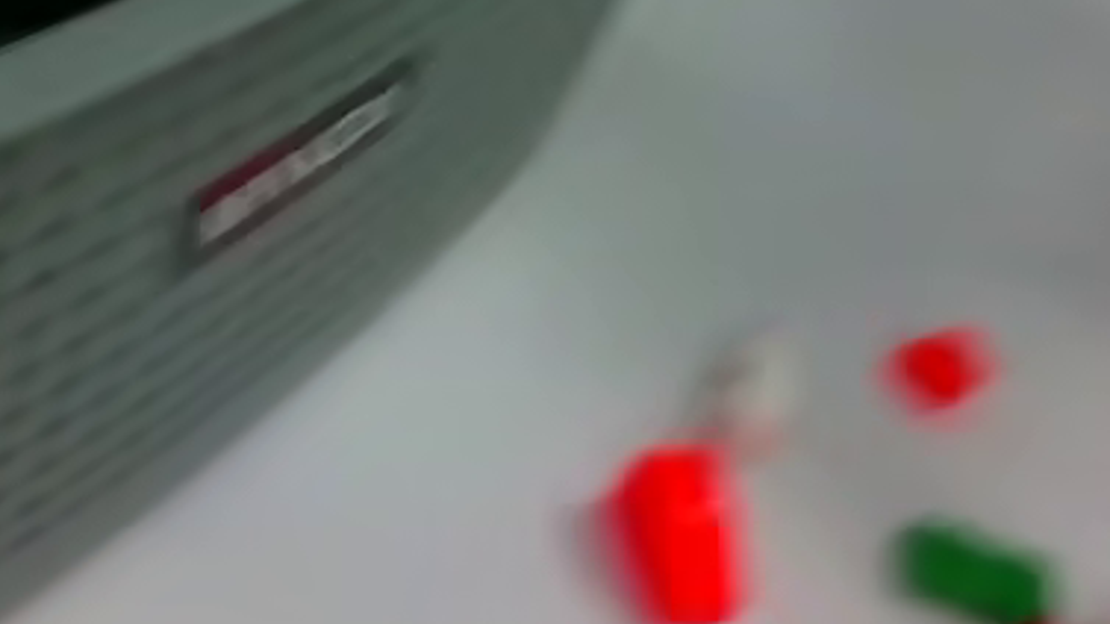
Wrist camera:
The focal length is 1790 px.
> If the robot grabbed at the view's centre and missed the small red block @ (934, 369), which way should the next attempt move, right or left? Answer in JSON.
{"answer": "right"}
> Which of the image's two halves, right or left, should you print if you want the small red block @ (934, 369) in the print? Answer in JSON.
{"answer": "right"}
